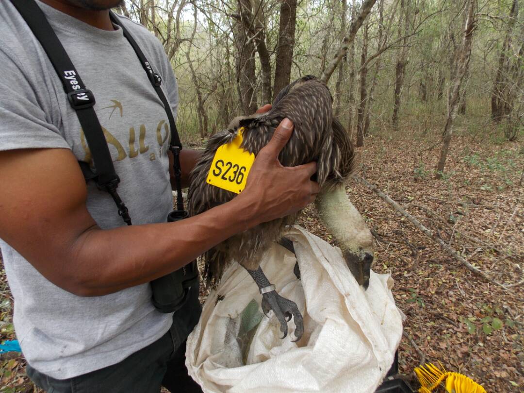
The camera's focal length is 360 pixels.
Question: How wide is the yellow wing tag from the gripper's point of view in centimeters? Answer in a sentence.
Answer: The true width of the yellow wing tag is 7.8 centimetres.

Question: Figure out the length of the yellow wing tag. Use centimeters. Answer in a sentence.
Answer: At its longest, the yellow wing tag measures roughly 13.0 centimetres.

